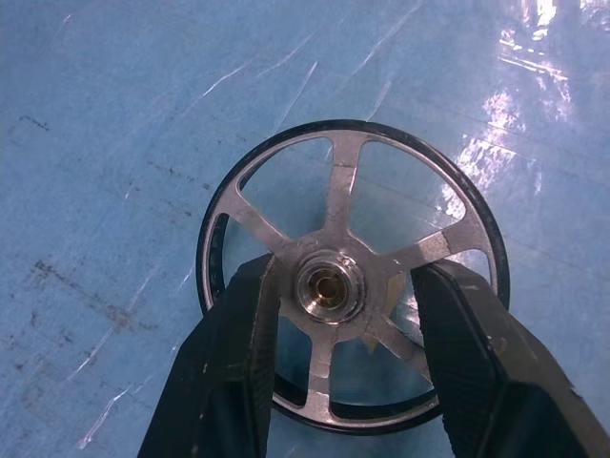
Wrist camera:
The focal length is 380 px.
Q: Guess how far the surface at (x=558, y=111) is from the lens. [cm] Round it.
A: 14 centimeters.
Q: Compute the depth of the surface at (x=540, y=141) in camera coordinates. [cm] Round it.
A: 14 centimeters.
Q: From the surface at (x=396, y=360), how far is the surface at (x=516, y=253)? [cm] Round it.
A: 6 centimeters.
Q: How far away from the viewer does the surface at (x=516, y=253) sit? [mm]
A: 126 millimeters.
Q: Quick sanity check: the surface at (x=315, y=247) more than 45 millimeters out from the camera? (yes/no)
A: Yes.
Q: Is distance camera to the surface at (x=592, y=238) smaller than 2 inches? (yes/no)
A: No.
